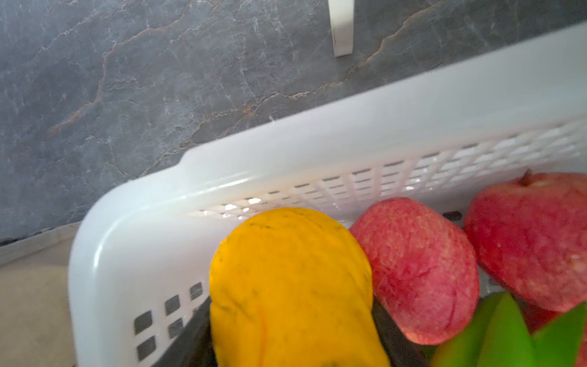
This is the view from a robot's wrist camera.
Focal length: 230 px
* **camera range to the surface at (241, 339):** 6.5 centimeters
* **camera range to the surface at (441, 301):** 9.5 centimeters
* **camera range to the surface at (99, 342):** 9.2 centimeters
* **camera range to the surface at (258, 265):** 7.3 centimeters
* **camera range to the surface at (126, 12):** 21.4 centimeters
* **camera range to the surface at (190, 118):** 19.8 centimeters
